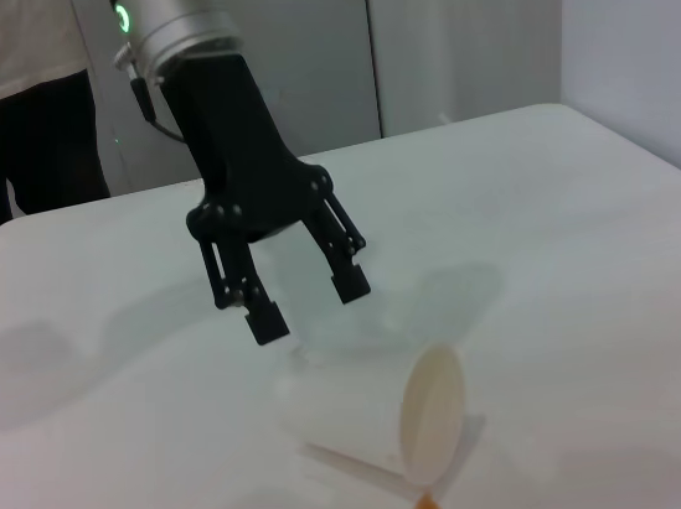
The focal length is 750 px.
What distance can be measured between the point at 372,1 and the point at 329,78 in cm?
17.8

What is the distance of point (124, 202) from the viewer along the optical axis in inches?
28.88

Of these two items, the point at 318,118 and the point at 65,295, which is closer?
the point at 65,295

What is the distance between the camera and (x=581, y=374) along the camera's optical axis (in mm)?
453

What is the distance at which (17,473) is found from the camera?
42.6 cm

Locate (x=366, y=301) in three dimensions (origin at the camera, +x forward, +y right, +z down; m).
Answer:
(0.540, 0.019, 0.034)

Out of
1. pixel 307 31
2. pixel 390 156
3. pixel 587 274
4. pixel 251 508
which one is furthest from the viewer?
pixel 307 31

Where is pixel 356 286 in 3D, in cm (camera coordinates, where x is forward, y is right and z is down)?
(44.9, 1.0, 1.9)

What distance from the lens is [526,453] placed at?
402mm

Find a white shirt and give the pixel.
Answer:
(1, 41)

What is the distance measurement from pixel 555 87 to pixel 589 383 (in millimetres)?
501

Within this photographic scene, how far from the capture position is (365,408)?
17.44 inches

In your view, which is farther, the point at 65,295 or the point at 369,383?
the point at 65,295

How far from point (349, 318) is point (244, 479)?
153 millimetres

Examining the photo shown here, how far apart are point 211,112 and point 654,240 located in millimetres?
363

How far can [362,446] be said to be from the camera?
416 millimetres

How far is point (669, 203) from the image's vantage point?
0.62 meters

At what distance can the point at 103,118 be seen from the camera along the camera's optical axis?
1487 millimetres
